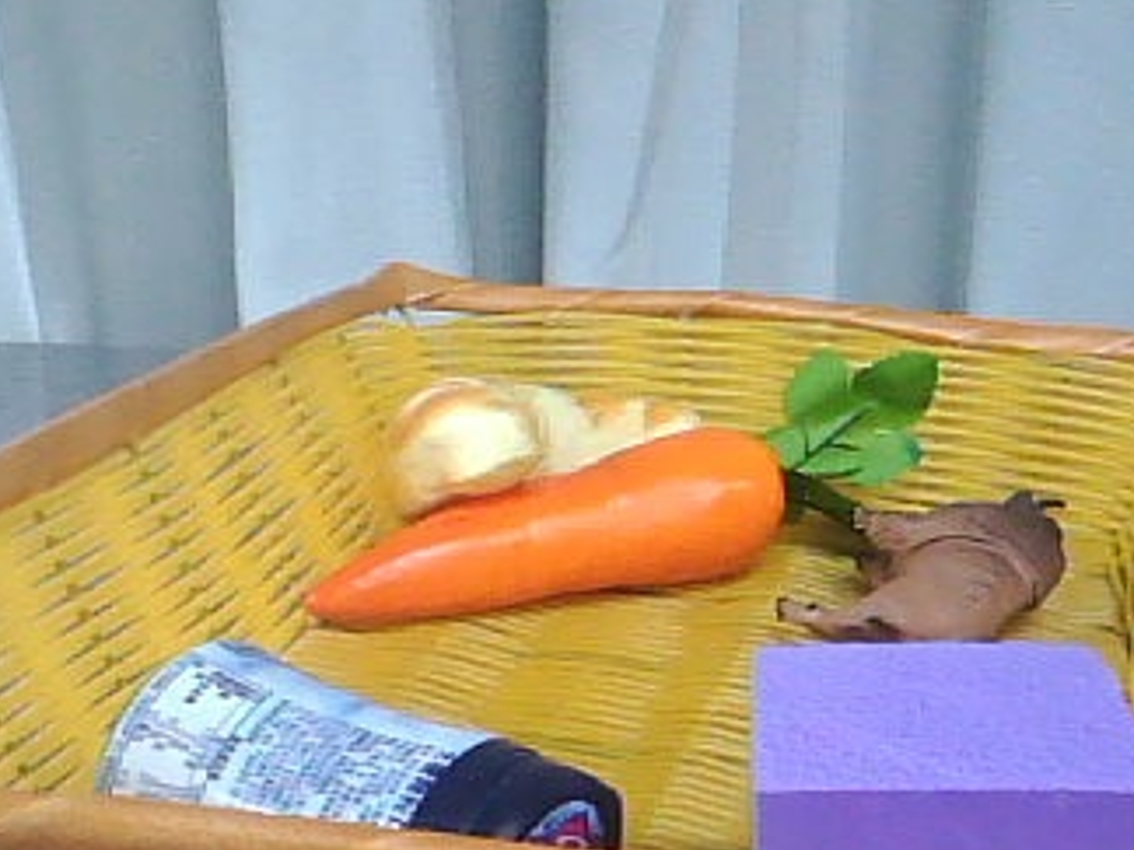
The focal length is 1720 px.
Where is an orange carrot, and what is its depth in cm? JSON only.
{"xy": [673, 512], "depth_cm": 47.1}
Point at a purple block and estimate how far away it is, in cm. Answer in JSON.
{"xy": [946, 767], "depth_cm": 26.4}
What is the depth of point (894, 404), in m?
0.517
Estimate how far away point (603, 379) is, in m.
0.561
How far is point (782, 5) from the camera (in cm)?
68.1
